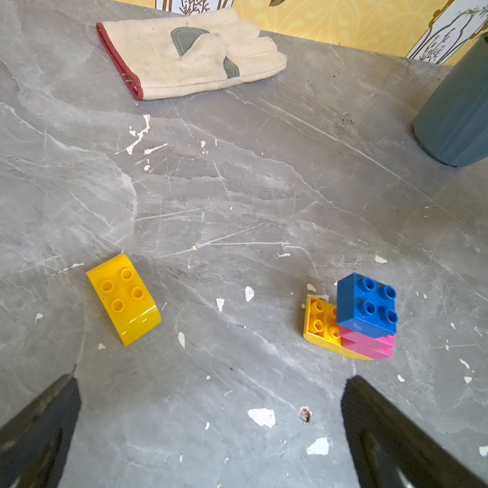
Query: The gripper should point straight at the beige glove. How far must it move in each in-plane direction? Use centimetres. Format: JSON Use signs: + is right and down.
Result: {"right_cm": -4.0, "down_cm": -12.3}
Query: how far away is the blue brick near 365,297 from the camera in this shot
Use centimetres. Format: JSON
Result: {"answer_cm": 19.9}
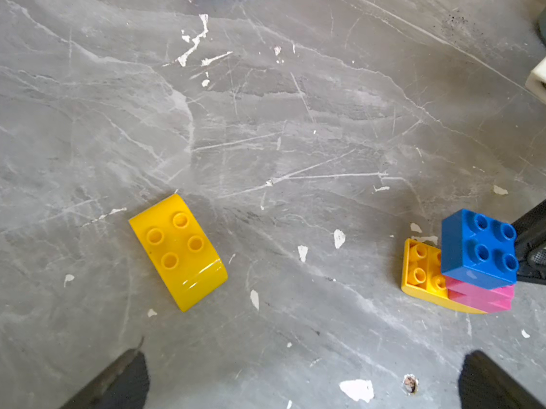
Query: how far away is the blue brick near 478,239 from the camera in this shot
Use centimetres. Format: JSON
Result: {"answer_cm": 18.9}
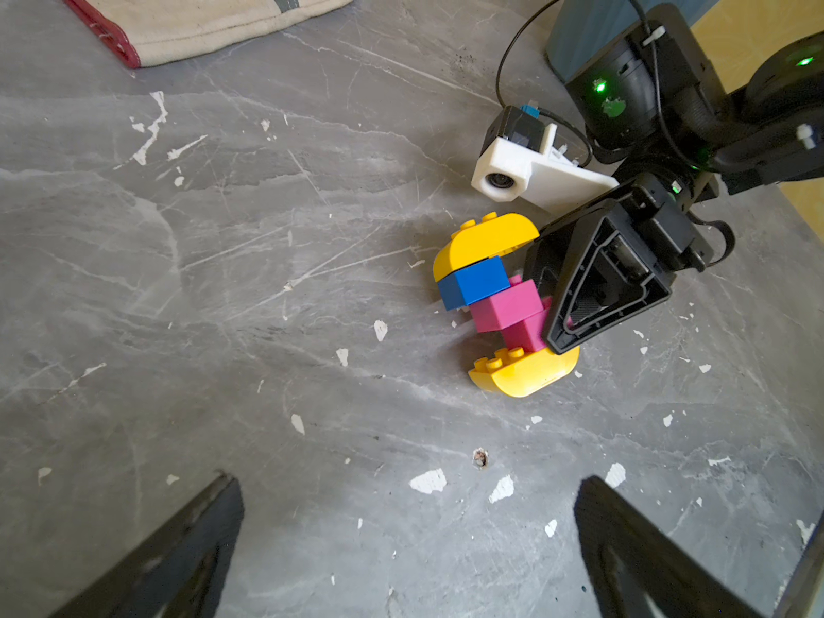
Query: how far away is the blue brick near 474,281 from the camera in this shot
Use centimetres. Format: JSON
Result: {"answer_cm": 20.9}
